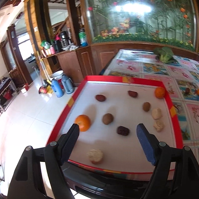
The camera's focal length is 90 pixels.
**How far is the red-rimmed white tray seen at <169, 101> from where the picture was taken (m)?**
0.200 metres

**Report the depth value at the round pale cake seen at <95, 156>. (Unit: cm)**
14.1 centimetres

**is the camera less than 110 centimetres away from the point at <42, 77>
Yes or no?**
No

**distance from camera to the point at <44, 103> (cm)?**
165.5 centimetres

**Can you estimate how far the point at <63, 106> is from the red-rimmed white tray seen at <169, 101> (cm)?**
150.2 centimetres

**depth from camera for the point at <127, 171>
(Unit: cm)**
12.4 centimetres

